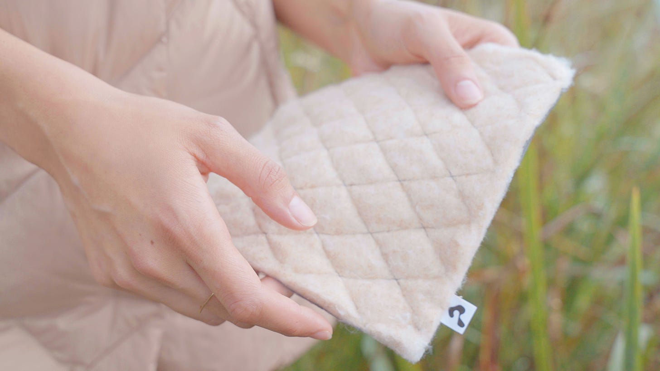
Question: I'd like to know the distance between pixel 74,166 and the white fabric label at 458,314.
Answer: roughly 8 in

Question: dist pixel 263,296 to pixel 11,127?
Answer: roughly 6 in

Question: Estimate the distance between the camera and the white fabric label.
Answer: roughly 12 in

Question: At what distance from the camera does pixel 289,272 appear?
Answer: roughly 13 in

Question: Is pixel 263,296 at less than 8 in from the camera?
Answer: no

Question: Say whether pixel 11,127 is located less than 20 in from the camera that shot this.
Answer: yes

